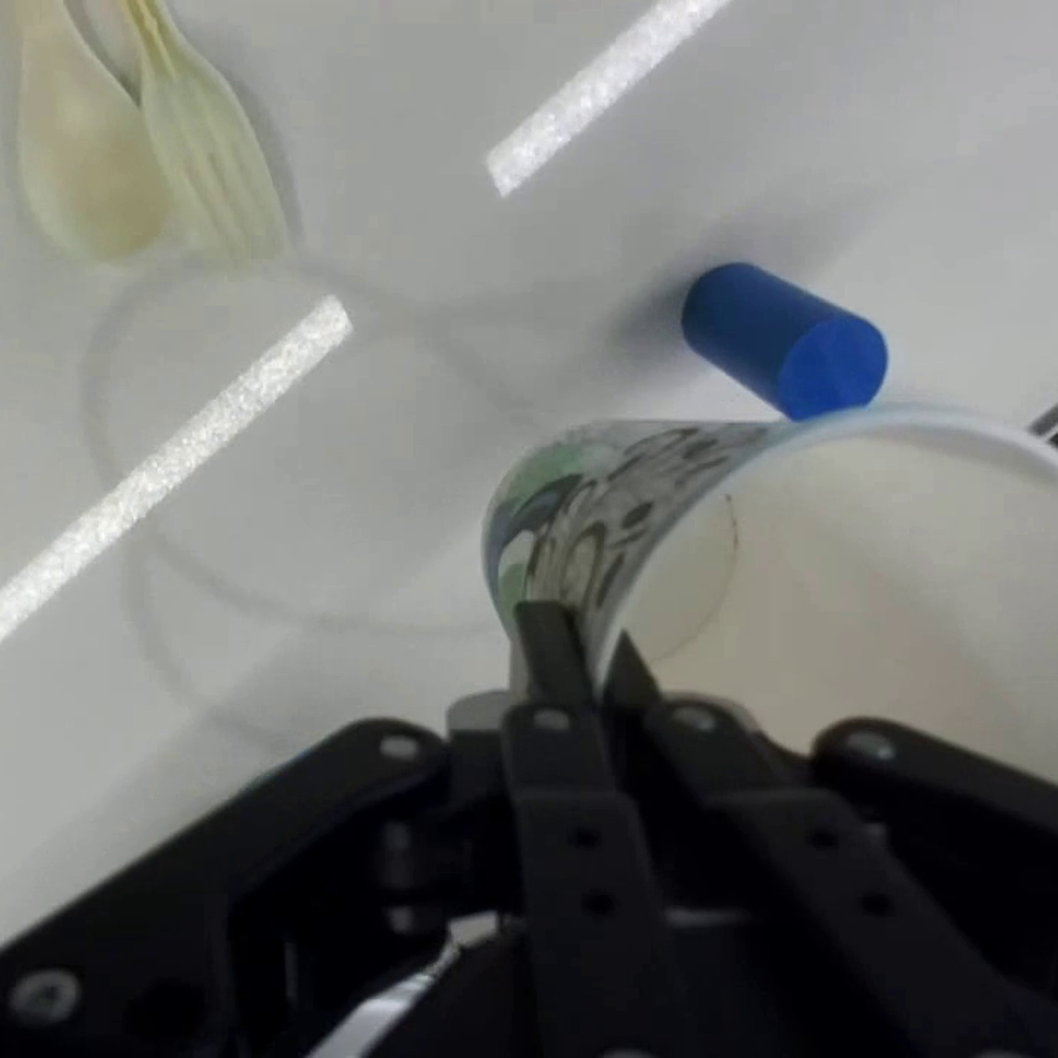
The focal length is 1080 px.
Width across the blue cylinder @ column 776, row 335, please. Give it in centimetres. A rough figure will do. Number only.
3

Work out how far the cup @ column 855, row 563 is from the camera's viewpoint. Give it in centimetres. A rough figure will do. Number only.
20

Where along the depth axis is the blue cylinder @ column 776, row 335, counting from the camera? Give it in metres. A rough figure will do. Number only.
0.27

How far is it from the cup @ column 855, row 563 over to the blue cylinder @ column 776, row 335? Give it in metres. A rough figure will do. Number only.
0.09

